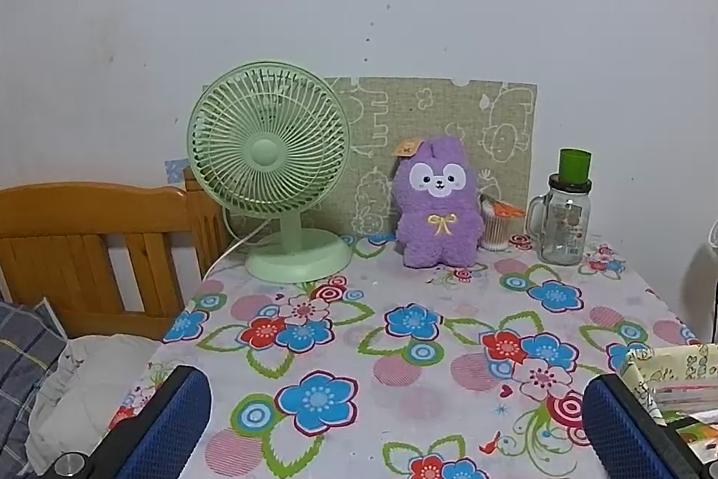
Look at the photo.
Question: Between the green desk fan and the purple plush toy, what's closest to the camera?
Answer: the green desk fan

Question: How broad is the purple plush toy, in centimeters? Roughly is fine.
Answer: 13 cm

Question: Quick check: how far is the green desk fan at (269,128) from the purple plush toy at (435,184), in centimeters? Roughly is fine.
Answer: 29 cm

